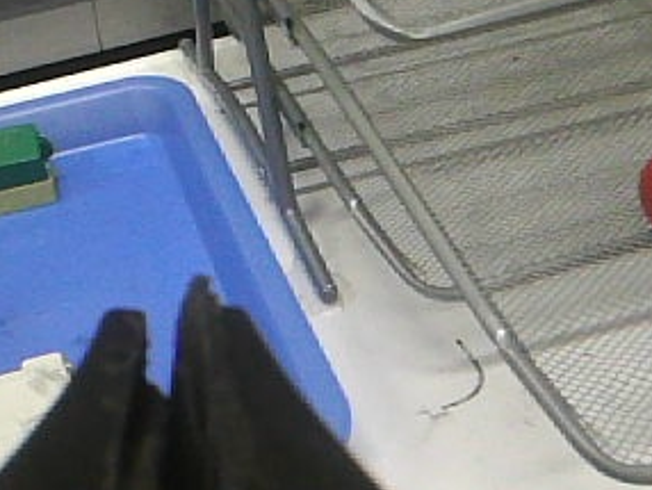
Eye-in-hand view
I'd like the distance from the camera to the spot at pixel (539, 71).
25.7 in.
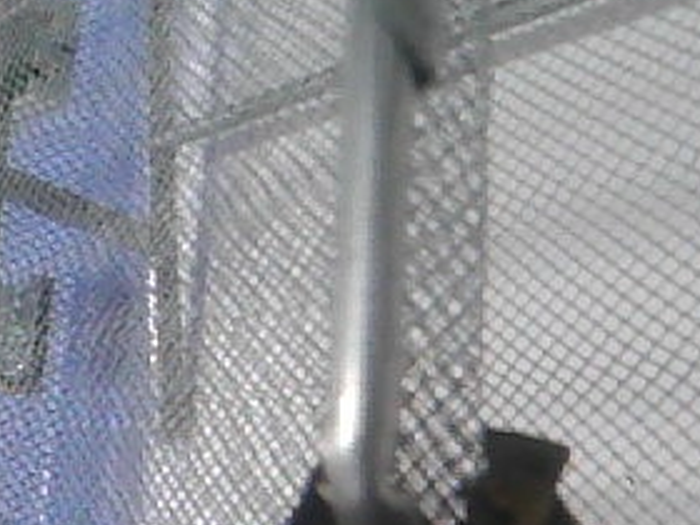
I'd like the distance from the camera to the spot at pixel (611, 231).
8.5 in.
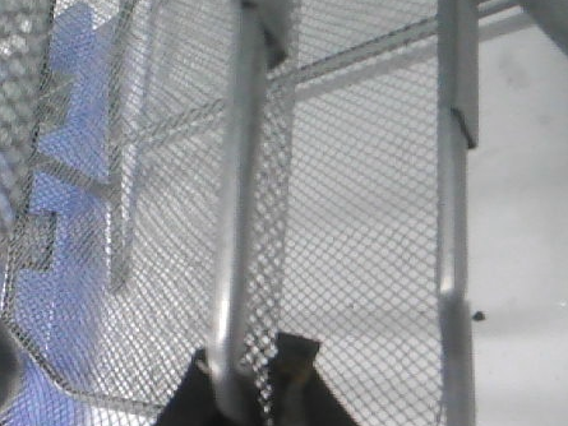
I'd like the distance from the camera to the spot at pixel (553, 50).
7.3 in.
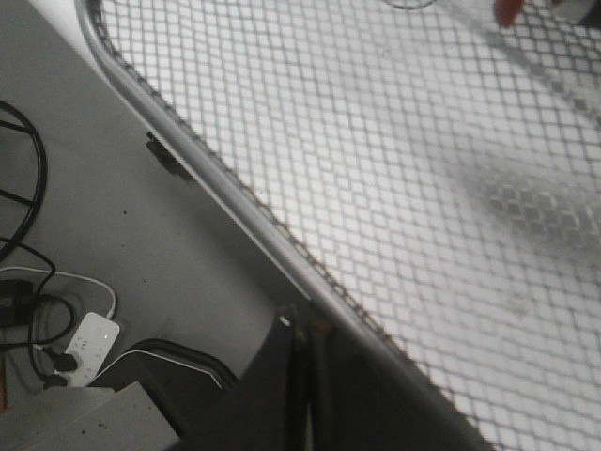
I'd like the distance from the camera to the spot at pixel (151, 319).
33.3 in.
